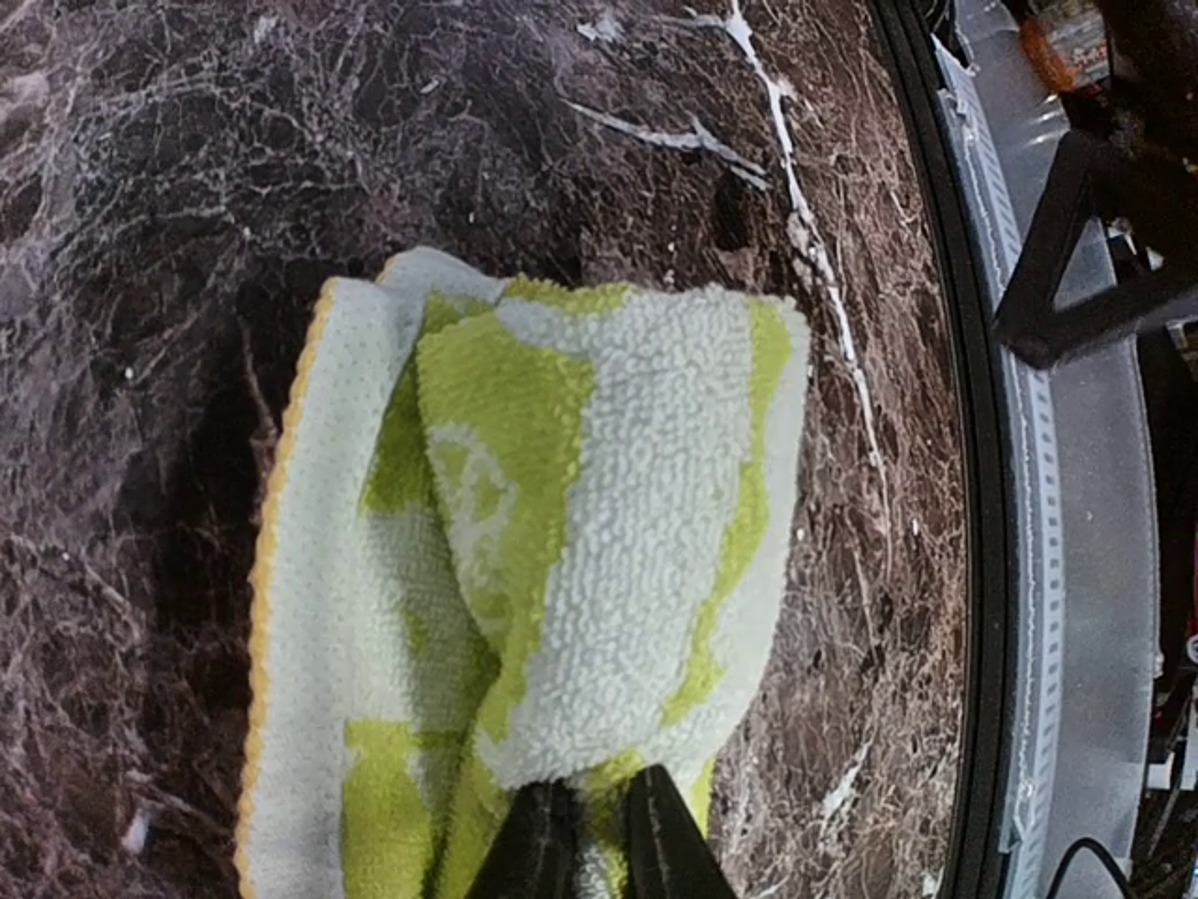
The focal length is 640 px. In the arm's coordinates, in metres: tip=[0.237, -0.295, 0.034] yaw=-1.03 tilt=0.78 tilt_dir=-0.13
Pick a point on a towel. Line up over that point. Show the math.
Towel: at (517, 579)
Spot straight below the gripper: (598, 792)
Error right in the image ≈ -0.021 m
Error up in the image ≈ 0.035 m
Image right, in the arm's axes = (cos(yaw), sin(yaw)) = (cos(-1.03), sin(-1.03)) = (0.515, -0.857)
Image up, in the arm's axes = (-sin(yaw), cos(yaw)) = (0.857, 0.515)
Move = error right × image right + error up × image up = -0.021 × (0.515, -0.857) + 0.035 × (0.857, 0.515) = (0.019, 0.036) m
Target = tip + move = (0.237, -0.295) + (0.019, 0.036) = (0.256, -0.259) m
Distance to move = √(0.019² + 0.036²) = 0.041 m
Lined up already (within 0.02 m)? 0.041 ≥ 0.02, so no
